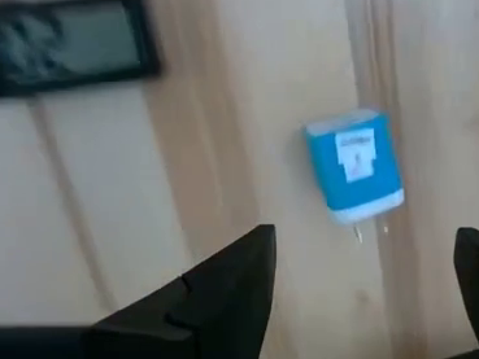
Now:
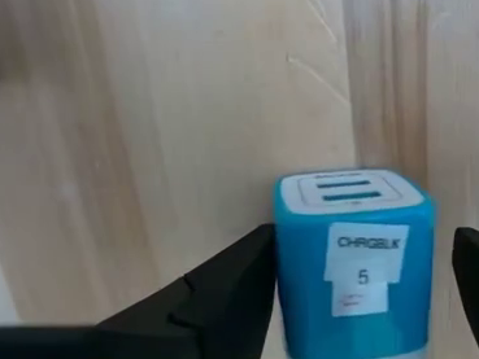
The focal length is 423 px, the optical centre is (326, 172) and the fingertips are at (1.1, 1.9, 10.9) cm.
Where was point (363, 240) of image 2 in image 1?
[353, 139]
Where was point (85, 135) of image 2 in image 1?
[214, 105]
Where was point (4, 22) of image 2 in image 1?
[173, 43]
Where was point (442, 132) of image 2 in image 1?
[406, 89]
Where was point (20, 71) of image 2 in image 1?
[180, 71]
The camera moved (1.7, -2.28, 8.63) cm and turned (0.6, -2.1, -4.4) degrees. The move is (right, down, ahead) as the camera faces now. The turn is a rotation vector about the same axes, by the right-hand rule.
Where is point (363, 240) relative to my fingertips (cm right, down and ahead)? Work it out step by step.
Same point in image 1: (353, 139)
Lens distortion: small
With the camera's turn undone = (353, 139) rotated by (-0.6, 2.1, 4.4) degrees = (371, 146)
Disparity in y = 146 - 240 = -94 px
Pixels from centre = 146 - 172 = -26 px
Depth = (focal length · move down - pixels from centre · move ahead) / disparity = (423 · (-2.28) - (-26) · 8.63) / (-94) = (-964.44 - (-224.38)) / (-94) = -740.06 / (-94) = 7.9 cm
Right of the camera = (x - centre x) · depth / focal length = (363 - 326) · 7.9 / 423 = 0.7 cm
Down from the camera = (y - centre y) · depth / focal length = (240 - 172) · 7.9 / 423 = 1.3 cm
Offset = (right, down, depth) - fingertips = (0.7, 1.3, 7.9) - (1.1, 1.9, 10.9) = (-0.4, -0.6, -3.0) cm
Would the fingertips close on that exact spot? maybe
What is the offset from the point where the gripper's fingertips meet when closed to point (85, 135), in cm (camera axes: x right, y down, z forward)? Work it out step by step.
Same point in image 1: (214, 105)
Lens distortion: small
With the camera's turn undone = (214, 105) rotated by (-0.6, 2.1, 4.4) degrees = (236, 102)
Disparity in x = 236 - 85 = 151 px
Pixels from centre = 236 - 326 = -90 px
Depth = (focal length · move right - pixels from centre · move ahead) / disparity = (423 · 1.7 - (-90) · 8.63) / 151 = (719.1 - (-776.7)) / 151 = 1495.8 / 151 = 9.9 cm
Right of the camera = (x - centre x) · depth / focal length = (85 - 326) · 9.9 / 423 = -5.6 cm
Down from the camera = (y - centre y) · depth / focal length = (135 - 172) · 9.9 / 423 = -0.9 cm
Offset = (right, down, depth) - fingertips = (-5.6, -0.9, 9.9) - (1.1, 1.9, 10.9) = (-6.7, -2.8, -1.0) cm
Would the fingertips close on that exact spot? no
